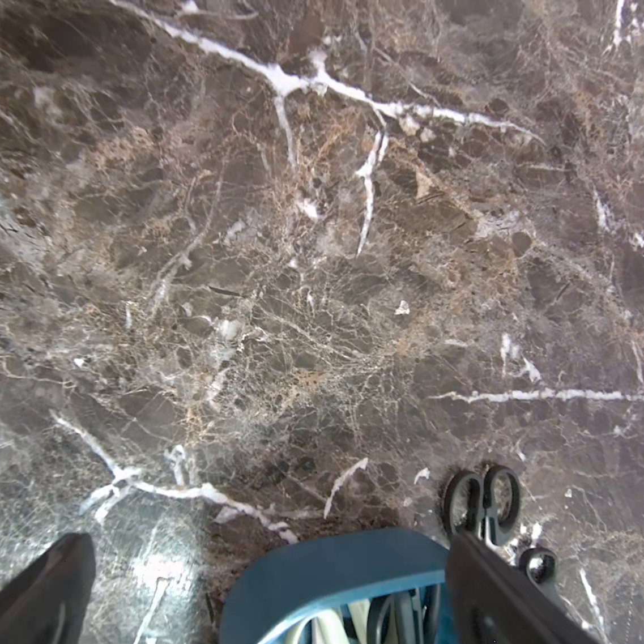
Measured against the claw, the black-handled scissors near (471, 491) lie right.
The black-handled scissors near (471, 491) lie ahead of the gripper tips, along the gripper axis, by 123 mm.
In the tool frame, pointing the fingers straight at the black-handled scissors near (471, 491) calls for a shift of 136 mm right and 114 mm down.
